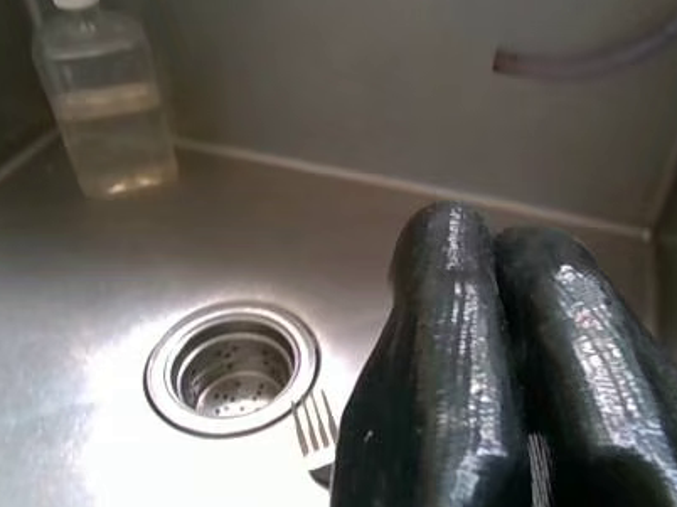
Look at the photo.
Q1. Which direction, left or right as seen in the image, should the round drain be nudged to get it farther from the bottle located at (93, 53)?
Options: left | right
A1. right

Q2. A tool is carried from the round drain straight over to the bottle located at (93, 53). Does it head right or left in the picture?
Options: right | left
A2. left

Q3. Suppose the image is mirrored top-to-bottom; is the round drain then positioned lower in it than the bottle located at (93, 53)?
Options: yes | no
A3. no

